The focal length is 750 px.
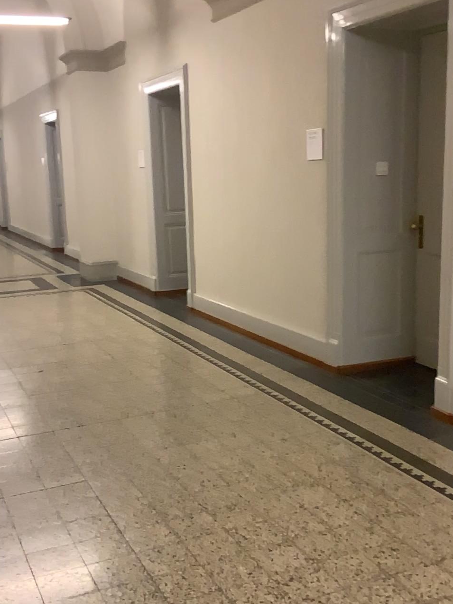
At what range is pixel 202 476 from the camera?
3.69m

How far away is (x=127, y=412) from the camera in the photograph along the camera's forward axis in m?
4.66

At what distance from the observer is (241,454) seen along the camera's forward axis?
156 inches

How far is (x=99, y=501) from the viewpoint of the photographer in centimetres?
345

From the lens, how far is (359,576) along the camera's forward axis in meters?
2.78

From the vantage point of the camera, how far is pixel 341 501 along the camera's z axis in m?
3.40

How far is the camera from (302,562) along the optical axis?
114 inches

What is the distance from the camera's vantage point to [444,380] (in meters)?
4.39

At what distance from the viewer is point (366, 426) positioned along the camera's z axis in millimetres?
4309
